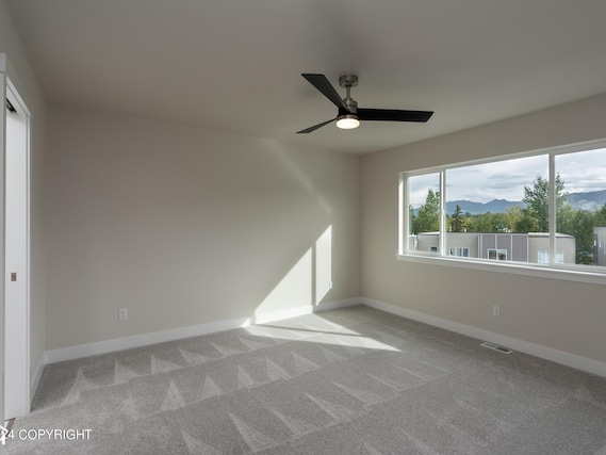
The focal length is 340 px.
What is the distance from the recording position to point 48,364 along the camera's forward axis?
11.0 ft

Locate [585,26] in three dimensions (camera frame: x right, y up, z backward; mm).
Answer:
(1681, 1198, -1943)

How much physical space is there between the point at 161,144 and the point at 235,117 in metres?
0.93

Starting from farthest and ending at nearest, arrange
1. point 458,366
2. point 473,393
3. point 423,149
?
point 423,149 → point 458,366 → point 473,393

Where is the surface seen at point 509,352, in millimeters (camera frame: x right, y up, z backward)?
(2191, -1320, -3493)

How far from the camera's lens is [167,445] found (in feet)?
7.00

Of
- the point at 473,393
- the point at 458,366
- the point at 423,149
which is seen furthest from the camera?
the point at 423,149

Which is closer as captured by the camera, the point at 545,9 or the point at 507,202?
the point at 545,9

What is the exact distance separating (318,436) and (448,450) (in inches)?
31.8

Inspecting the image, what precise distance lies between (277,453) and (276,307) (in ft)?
9.07

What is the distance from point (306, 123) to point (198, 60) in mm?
1633

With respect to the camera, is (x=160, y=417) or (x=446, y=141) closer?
(x=160, y=417)

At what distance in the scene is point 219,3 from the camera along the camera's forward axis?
6.04 ft

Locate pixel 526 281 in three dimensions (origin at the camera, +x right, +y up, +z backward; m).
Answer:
(2.38, -0.58, -3.49)

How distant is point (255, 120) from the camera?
384 cm

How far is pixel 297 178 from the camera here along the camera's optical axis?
16.3ft

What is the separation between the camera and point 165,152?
3.95 meters

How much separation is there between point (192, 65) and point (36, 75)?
4.29 ft

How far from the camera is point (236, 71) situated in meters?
2.64

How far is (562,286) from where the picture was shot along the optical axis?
10.5ft

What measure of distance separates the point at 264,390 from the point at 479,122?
3569 mm

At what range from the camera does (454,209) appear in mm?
4445

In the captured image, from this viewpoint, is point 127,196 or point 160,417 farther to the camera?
point 127,196
